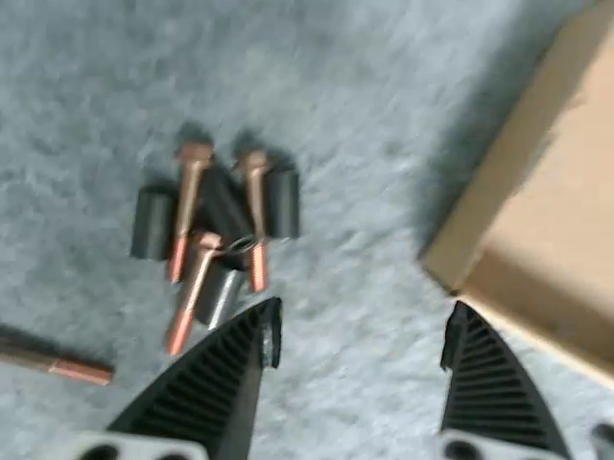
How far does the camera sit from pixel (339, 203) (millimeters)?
About 231 millimeters.
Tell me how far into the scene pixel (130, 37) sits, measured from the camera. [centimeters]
About 21.2 centimeters.
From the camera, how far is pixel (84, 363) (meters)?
The depth is 0.238 meters.
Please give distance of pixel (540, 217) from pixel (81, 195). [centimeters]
Approximately 24.4 centimeters.
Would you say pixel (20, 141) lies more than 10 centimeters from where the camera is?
yes
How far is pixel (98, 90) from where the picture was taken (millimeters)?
215 millimeters from the camera.
